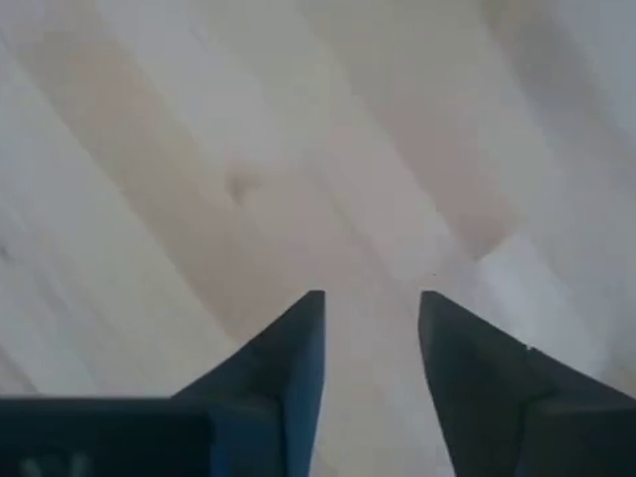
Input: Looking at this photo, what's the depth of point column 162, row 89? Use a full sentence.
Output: In camera coordinates, point column 162, row 89 has a depth of 235 mm.
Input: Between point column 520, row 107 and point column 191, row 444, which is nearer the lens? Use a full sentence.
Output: Between point column 520, row 107 and point column 191, row 444, the nearer to the camera turns out to be point column 191, row 444.
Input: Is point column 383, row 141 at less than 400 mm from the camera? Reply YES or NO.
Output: YES
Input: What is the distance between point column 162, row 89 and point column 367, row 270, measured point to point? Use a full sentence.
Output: The distance from point column 162, row 89 to point column 367, row 270 is 154 mm.
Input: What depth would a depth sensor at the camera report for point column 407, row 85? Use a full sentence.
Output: Point column 407, row 85 is at a depth of 259 mm.
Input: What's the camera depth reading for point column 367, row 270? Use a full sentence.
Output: Looking through the camera, point column 367, row 270 is about 257 mm away.
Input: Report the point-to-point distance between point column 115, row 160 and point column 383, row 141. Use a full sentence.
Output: The direct distance between point column 115, row 160 and point column 383, row 141 works out to 151 mm.
